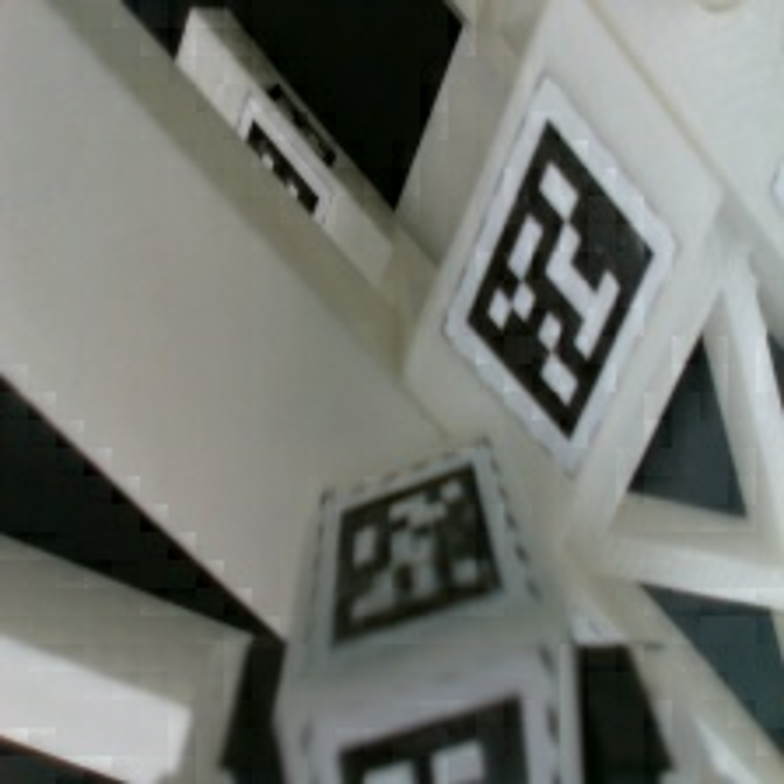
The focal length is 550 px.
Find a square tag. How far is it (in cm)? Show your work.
Pixel: (568, 264)
Edges: (478, 241), (645, 314)
Size in the image = √((645 - 478)² + (314 - 241)²) = 182 px
Real size ≈ 2.5 cm
Depth = focal length × real size / size in the image = 550 × 2.5 / 182 = 7.6 cm
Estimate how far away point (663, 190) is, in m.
0.079
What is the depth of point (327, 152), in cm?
15.5
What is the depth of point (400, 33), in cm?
16.3
